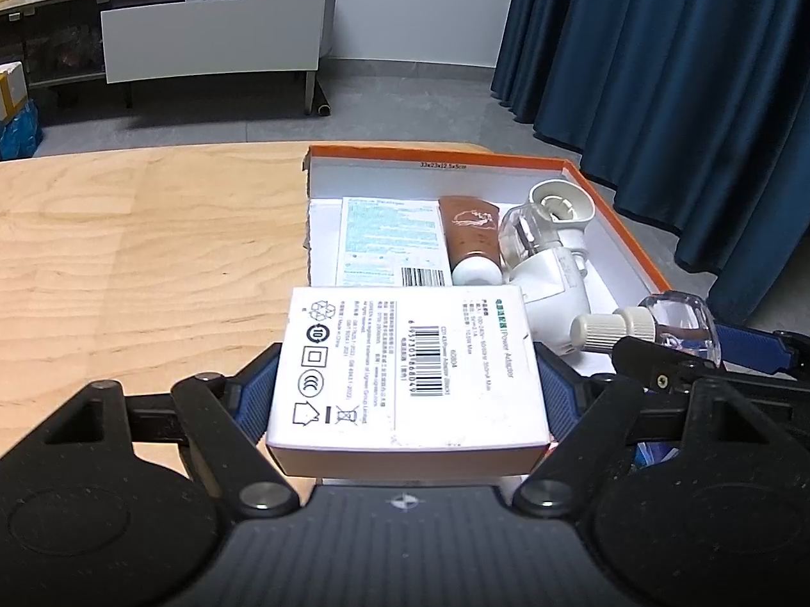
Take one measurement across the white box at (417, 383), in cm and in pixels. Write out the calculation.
True span ≈ 7.3 cm
Endpoints: (275, 385), (540, 383)
Span in the image = √((540 - 275)² + (385 - 383)²) = 265 px
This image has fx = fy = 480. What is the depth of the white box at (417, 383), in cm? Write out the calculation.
Distance = focal length · true span / span in the image = 480 · 7.3 / 265 = 13.2 cm
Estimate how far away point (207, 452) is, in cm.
7.0
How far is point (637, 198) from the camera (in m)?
1.170
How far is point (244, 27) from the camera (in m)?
1.072
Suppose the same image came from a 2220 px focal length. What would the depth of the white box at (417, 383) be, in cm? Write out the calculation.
Distance = focal length · true span / span in the image = 2220 · 7.3 / 265 = 61.2 cm
